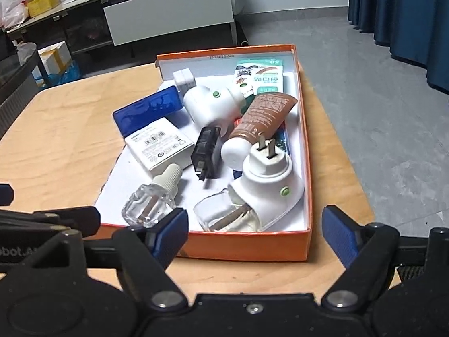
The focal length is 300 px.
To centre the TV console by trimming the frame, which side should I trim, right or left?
right
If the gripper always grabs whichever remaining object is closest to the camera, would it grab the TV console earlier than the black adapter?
no
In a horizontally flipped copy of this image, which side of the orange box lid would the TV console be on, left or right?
right
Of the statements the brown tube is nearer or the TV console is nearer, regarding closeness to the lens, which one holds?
the brown tube is nearer
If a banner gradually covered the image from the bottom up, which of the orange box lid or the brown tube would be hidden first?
the orange box lid
